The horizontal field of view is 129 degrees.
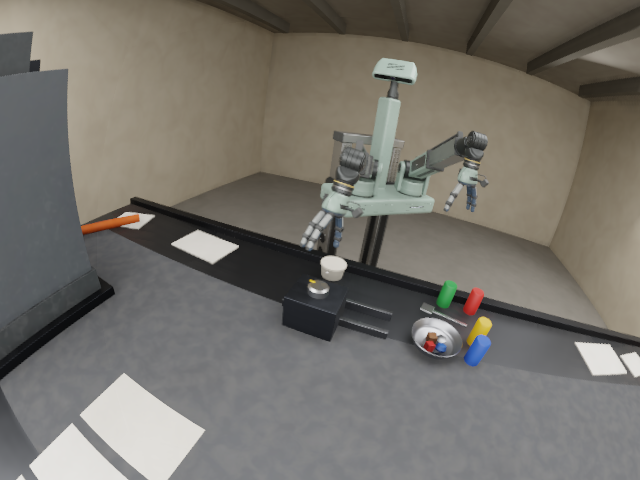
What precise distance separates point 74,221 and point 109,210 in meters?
2.656

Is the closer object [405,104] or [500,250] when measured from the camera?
[500,250]

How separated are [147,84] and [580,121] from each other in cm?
676.3

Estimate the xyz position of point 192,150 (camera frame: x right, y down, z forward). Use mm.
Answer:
(-1882, -1321, 3768)

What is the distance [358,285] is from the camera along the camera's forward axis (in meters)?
1.108

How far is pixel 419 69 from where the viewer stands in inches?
159.67

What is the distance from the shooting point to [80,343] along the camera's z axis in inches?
23.39

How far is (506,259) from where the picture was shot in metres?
3.537

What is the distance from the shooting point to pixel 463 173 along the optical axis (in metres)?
0.849

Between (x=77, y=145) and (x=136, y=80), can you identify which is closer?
(x=77, y=145)

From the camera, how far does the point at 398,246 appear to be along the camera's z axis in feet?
11.306

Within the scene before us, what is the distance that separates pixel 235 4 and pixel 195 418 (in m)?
4.006

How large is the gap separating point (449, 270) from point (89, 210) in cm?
413.8

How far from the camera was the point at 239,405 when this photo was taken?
576 mm

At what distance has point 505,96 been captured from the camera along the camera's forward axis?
12.124 feet

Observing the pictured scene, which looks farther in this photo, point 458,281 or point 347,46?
point 347,46

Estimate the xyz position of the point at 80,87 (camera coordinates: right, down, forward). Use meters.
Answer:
(-2.357, -1.501, 1.799)

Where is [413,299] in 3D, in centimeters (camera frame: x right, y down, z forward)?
(36.8, 23.4, 106.2)

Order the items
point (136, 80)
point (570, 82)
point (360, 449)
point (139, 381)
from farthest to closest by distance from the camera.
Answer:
point (570, 82)
point (136, 80)
point (139, 381)
point (360, 449)

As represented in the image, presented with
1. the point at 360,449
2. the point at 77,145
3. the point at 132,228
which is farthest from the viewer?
the point at 77,145

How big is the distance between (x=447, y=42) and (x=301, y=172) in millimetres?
3659

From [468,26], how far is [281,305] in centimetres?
384.4

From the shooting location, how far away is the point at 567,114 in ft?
10.899
